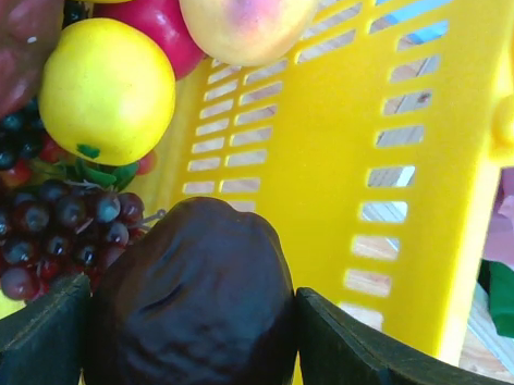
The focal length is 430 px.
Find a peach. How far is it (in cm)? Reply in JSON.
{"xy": [245, 19], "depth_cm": 20.5}
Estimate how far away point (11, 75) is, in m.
0.202
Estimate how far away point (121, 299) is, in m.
0.121
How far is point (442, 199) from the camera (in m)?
0.162
